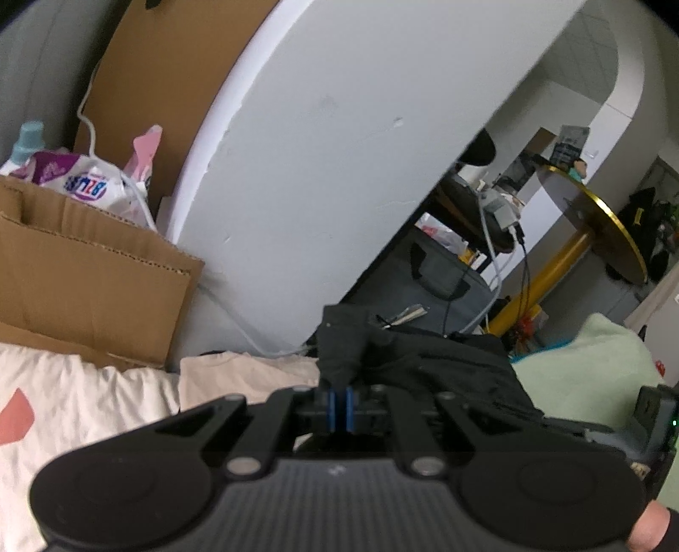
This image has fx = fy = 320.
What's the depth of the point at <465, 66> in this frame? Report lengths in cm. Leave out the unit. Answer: 24.9
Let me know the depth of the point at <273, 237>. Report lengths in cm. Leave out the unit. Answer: 34.0
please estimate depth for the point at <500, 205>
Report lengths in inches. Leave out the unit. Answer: 25.4
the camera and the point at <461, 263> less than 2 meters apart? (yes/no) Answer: yes
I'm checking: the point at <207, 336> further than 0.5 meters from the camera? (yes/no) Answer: no
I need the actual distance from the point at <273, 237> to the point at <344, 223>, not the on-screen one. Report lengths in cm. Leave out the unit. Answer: 8.4
